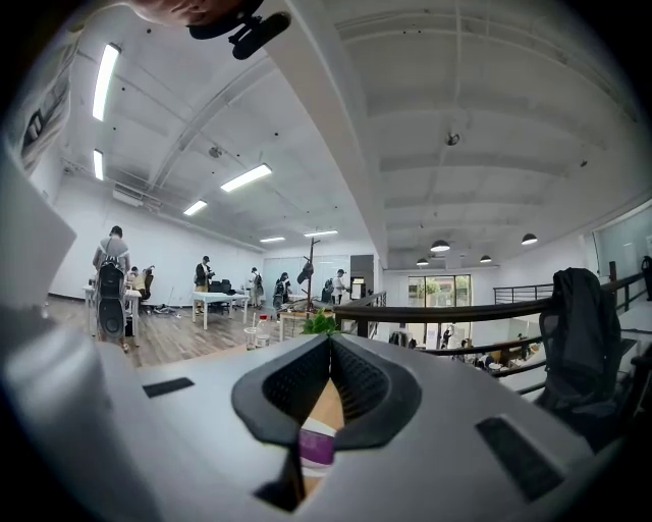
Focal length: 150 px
The estimated depth of point (220, 307) from the camera is 4.45 metres.
For point (279, 215) versus point (250, 314), the deeper object is point (279, 215).
Out of point (400, 219) and point (265, 292), the one further from the camera is point (265, 292).
Between point (279, 215) and point (265, 292), the distance is 3.21 metres.
In this image, the depth of point (397, 155) is roughly 2.55 metres.
The depth of point (455, 173) is 2.63 metres.
